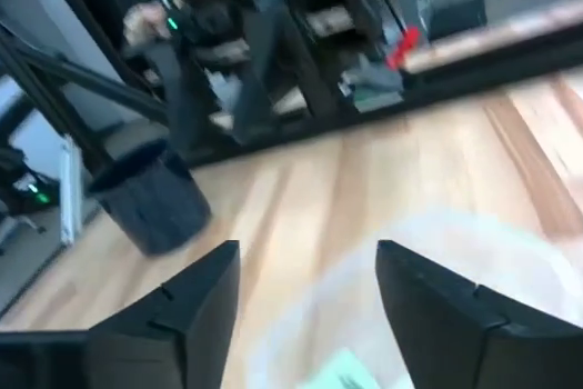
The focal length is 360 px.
Which way, right or left, is the correct direction to pan the camera to centre the black cup?
left
If only the right half of the picture were blacked out, would the black cup be mostly blacked out too?
no
